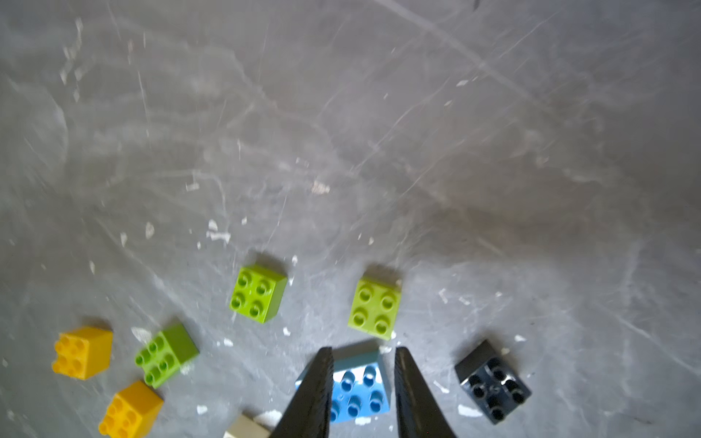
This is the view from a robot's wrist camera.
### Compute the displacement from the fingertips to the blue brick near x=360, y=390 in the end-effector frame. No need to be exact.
Right 0.00 metres / down 0.09 metres / forward 0.04 metres.

